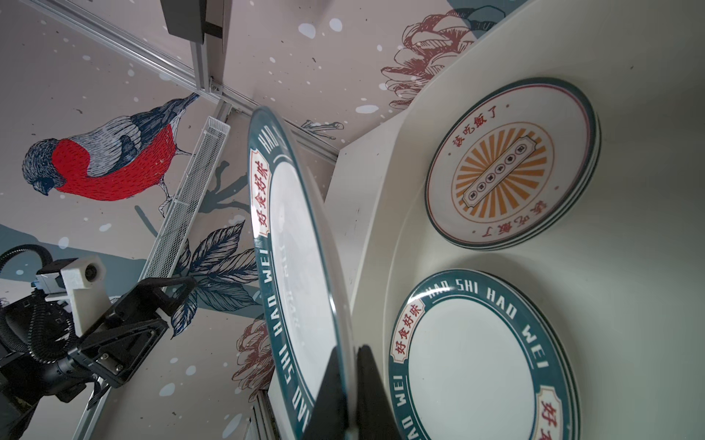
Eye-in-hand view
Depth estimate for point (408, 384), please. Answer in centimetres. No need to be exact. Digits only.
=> 28
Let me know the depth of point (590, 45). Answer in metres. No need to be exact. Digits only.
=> 0.22
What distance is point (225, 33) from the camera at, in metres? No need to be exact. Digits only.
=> 0.52
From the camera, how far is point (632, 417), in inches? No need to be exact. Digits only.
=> 6
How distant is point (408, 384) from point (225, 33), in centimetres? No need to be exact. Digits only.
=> 67
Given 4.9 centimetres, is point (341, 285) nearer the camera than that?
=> No
